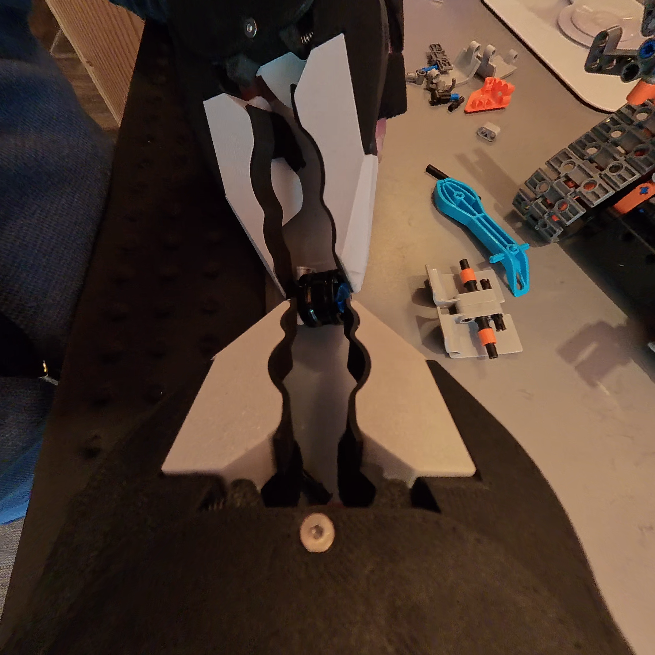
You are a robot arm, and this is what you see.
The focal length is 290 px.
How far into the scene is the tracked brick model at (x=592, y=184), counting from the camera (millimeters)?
172 mm.
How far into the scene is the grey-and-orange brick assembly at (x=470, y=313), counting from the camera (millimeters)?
170 mm.
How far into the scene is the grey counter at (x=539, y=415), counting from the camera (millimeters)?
162 mm.
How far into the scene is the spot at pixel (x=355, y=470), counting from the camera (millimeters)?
145 mm.
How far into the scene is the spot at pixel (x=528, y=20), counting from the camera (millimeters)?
313 mm.
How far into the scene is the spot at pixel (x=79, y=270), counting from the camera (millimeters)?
154 mm.
